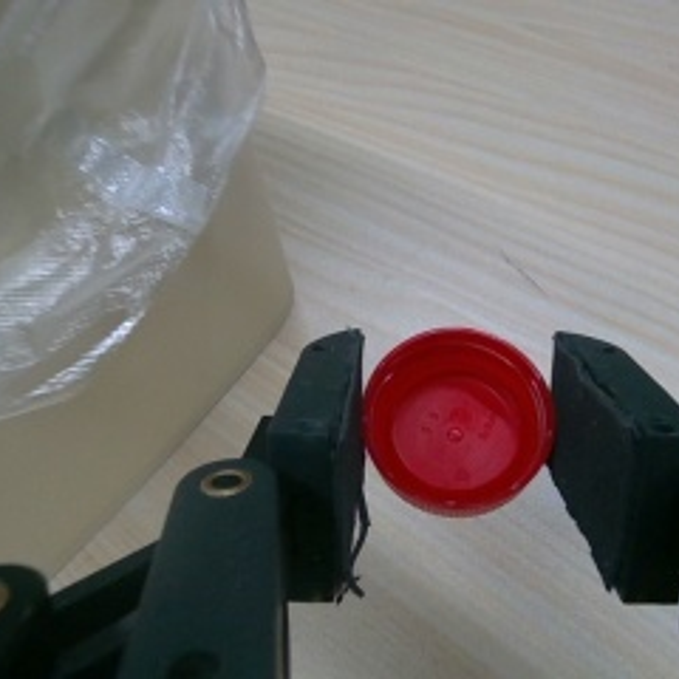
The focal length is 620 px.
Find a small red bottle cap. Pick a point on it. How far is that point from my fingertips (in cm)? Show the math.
Where the fingertips would meet: pixel (452, 374), depth ≈ 11.2 cm
Small red bottle cap: pixel (456, 403), depth ≈ 9.7 cm
Forward = object depth - fingertip depth = 9.7 - 11.2 = -1.5 cm
Right of the fingertips ≈ 0.0 cm
Down from the fingertips ≈ 0.4 cm
Straight-line distance = √(forward² + right² + down²) = √((-1.5)² + 0.0² + 0.4²) = 1.6 cm
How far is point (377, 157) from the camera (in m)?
0.247
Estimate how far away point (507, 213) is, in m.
0.223
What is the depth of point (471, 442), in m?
0.094
